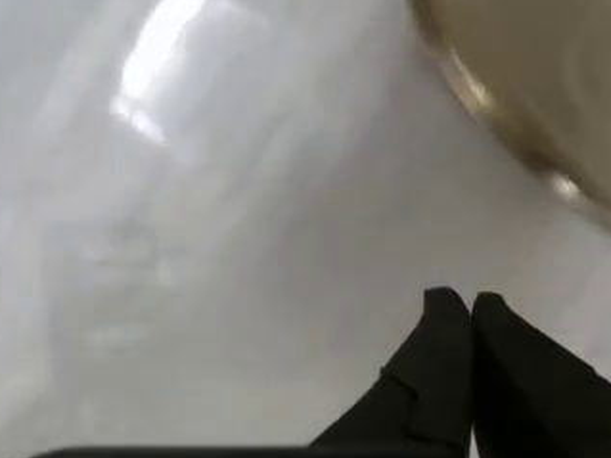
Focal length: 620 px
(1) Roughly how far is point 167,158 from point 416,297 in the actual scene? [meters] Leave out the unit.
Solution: 0.056
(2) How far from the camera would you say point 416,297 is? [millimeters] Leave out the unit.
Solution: 127
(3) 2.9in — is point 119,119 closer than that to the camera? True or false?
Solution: false
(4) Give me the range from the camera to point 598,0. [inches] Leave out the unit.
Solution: 4.9
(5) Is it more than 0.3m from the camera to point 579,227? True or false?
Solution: false
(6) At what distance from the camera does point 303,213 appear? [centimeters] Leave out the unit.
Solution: 12.4
